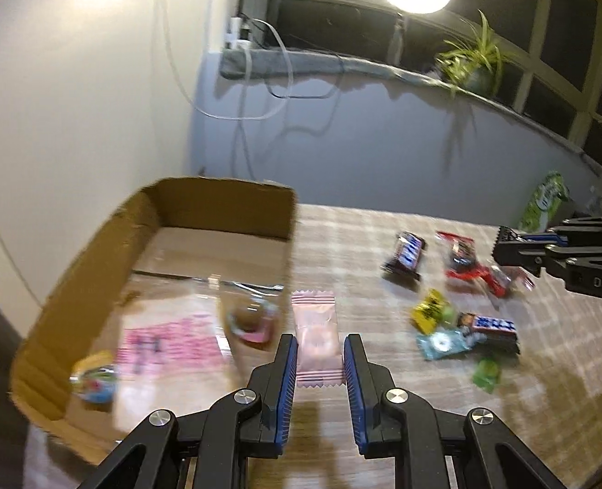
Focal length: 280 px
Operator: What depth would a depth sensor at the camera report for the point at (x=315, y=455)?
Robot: roughly 143 millimeters
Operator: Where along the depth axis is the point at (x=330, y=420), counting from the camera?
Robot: roughly 163 millimeters
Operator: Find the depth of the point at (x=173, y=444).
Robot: roughly 56 millimeters
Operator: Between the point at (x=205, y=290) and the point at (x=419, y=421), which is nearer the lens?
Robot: the point at (x=419, y=421)
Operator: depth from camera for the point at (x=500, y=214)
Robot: roughly 858 millimeters
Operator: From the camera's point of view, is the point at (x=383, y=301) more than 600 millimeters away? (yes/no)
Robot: no
